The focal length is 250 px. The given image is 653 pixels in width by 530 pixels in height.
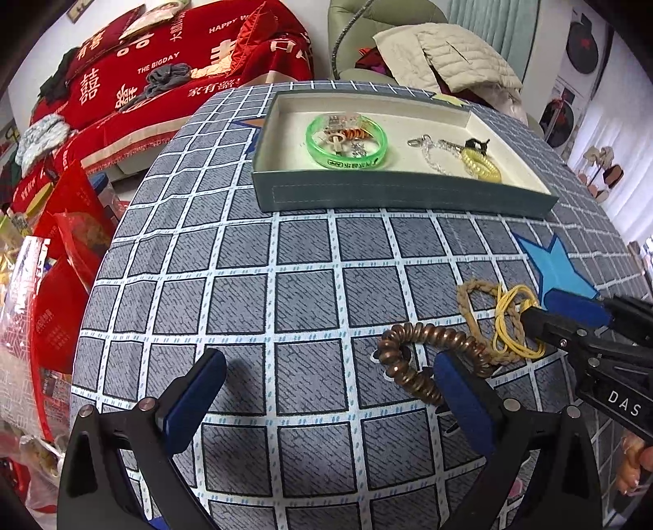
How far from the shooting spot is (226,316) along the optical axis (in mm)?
132

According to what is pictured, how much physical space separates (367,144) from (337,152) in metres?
0.04

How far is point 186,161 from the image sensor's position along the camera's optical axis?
0.717 ft

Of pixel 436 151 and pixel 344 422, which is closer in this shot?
pixel 344 422

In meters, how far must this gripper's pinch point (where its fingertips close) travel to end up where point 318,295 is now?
0.03

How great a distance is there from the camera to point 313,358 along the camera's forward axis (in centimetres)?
12.2

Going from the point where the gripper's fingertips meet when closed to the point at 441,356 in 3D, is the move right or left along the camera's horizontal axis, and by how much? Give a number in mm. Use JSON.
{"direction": "right", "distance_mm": 50}

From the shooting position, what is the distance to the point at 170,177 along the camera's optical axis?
0.678 ft

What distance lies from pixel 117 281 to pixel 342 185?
181mm

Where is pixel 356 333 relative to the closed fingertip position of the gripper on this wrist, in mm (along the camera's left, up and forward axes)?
(-14, 6, 0)

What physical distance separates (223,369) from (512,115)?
104.6cm

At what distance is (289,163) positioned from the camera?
0.21 metres

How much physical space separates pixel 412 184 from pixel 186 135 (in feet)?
0.94

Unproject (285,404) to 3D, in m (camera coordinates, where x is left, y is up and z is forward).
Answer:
(0.021, -0.060, 0.109)

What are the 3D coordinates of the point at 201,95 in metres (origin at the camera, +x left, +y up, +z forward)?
(0.522, 0.747, 0.721)

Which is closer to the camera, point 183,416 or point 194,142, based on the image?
point 183,416

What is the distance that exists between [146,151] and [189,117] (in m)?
0.31

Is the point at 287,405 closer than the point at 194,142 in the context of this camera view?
Yes

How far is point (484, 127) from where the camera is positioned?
0.26 m

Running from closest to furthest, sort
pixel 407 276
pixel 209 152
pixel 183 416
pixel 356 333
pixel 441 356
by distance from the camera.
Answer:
pixel 183 416 → pixel 441 356 → pixel 356 333 → pixel 407 276 → pixel 209 152

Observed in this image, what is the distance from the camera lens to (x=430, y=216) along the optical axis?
181 millimetres

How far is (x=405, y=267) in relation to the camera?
0.15m

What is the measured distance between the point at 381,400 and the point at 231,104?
0.45 m

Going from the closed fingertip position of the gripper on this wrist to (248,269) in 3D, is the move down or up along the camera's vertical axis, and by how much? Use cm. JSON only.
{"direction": "up", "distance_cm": 4.0}

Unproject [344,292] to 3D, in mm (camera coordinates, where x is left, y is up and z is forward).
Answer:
(-8, -8, 143)

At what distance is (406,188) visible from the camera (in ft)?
0.54

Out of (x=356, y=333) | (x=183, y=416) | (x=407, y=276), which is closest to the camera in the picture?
(x=183, y=416)
